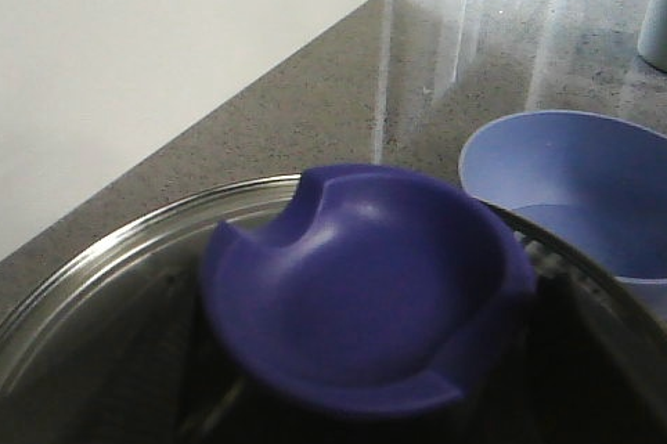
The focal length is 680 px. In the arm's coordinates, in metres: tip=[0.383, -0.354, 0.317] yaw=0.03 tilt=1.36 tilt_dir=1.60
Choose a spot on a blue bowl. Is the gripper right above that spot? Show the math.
Blue bowl: pixel (375, 300)
Where the gripper would land: (366, 321)
Offset right in the image ≈ 0.002 m
Offset up in the image ≈ 0.003 m
Image right, in the arm's axes = (cos(yaw), sin(yaw)) = (cos(0.03), sin(0.03)) = (1.000, 0.030)
Image up, in the arm's axes = (-sin(yaw), cos(yaw)) = (-0.030, 1.000)
Move = offset right × image right + offset up × image up = 0.002 × (1.000, 0.030) + 0.003 × (-0.030, 1.000) = (0.002, 0.003) m
Goal = tip + move = (0.383, -0.354) + (0.002, 0.003) = (0.385, -0.351) m
Length of the move = √(0.002² + 0.003²) = 0.004 m
Lined up (within 0.02 m)? 0.004 < 0.02, so yes
